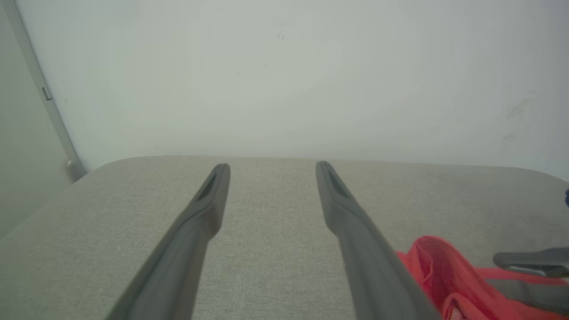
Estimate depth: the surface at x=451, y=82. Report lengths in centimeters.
60.0 centimeters
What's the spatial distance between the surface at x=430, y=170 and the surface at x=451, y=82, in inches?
12.2 inches
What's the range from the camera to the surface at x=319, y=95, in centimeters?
61.5 centimeters
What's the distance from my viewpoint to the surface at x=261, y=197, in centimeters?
35.9 centimeters
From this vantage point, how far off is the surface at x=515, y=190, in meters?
0.407 meters
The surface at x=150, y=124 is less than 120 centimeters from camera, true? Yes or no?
yes
